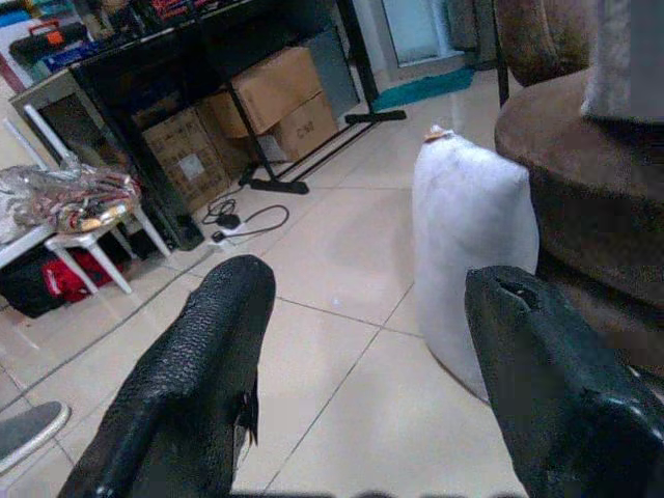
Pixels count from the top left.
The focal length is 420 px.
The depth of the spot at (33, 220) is 148.4 cm.
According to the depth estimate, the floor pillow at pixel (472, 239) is 56.3 cm from the camera.
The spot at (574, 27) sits 65.2 cm from the camera.
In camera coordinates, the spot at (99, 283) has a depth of 154.6 cm.
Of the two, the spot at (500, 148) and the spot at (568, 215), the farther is the spot at (500, 148).
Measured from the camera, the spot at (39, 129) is 148.8 cm away.
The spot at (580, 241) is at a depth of 54.3 cm.
